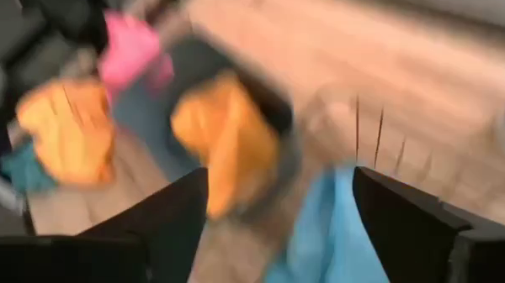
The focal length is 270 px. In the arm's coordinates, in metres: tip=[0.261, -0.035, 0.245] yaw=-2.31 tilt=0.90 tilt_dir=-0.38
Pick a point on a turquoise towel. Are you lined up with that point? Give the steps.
Turquoise towel: pixel (321, 232)
Where the gripper would land, going straight down: (355, 237)
Error right in the picture ≈ -0.027 m
Error up in the picture ≈ 0.000 m
Picture right, in the arm's axes = (cos(yaw), sin(yaw)) = (cos(-2.31), sin(-2.31)) = (-0.674, -0.739)
Picture up, in the arm's axes = (-sin(yaw), cos(yaw)) = (0.739, -0.674)
Move = error right × picture right + error up × picture up = -0.027 × (-0.674, -0.739) + 0.000 × (0.739, -0.674) = (0.018, 0.020) m
Goal = tip + move = (0.261, -0.035) + (0.018, 0.020) = (0.279, -0.015) m
Distance to move = √(0.018² + 0.020²) = 0.027 m
Lined up (within 0.02 m)? 0.027 ≥ 0.02, so no
